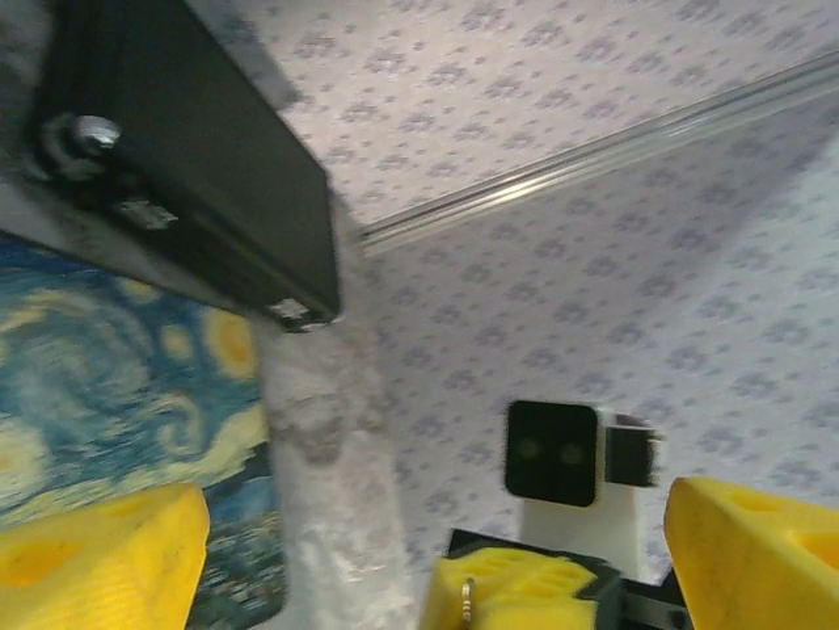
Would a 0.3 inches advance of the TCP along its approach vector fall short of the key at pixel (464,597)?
Yes

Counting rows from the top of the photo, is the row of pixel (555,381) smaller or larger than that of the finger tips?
Smaller

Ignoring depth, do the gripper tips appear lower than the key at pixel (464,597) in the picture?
No

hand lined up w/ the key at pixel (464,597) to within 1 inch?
No

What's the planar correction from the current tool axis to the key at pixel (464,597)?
0.3 inches to the right, 2.0 inches down

